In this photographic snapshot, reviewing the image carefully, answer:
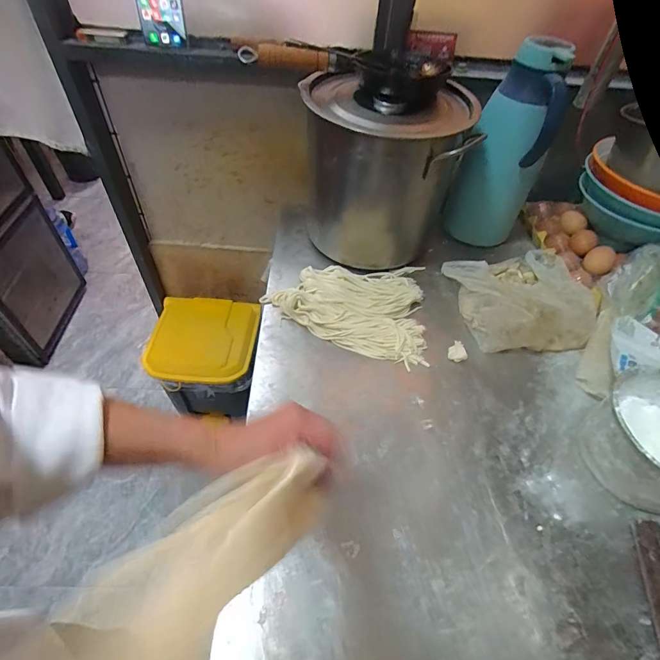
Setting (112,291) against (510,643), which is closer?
(510,643)

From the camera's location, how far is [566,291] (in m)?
0.594

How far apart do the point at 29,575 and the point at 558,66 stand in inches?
31.85

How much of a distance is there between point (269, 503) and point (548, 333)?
0.465 meters

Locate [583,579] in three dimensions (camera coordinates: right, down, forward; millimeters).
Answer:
(268, 264, 407)

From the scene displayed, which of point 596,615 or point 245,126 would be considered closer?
point 596,615

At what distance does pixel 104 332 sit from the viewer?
1506 millimetres

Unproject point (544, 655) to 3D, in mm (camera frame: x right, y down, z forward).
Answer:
(205, 310, 367)

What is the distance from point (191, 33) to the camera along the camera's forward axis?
0.676 meters

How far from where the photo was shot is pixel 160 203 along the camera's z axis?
0.947m

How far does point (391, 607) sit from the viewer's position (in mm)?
381

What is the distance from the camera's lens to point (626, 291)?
59.8 cm

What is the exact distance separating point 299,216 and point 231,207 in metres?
0.275

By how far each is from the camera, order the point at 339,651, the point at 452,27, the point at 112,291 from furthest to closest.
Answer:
the point at 112,291
the point at 452,27
the point at 339,651

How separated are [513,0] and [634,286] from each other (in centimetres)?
49.7

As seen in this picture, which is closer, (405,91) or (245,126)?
(405,91)

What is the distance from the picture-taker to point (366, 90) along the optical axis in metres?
0.588

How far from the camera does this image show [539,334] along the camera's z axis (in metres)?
0.571

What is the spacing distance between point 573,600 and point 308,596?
272mm

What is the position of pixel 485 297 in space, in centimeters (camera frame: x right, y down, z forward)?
(24.6, -5.1, 61.1)

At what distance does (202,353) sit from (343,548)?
2.402 ft

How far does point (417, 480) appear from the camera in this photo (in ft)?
1.532

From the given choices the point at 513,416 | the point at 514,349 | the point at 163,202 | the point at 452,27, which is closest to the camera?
the point at 513,416
